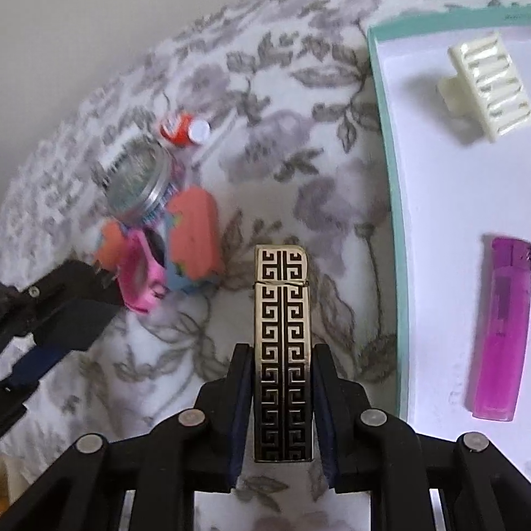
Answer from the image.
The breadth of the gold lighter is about 19 millimeters.
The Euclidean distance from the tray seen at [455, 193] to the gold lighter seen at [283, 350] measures 118 millimeters.
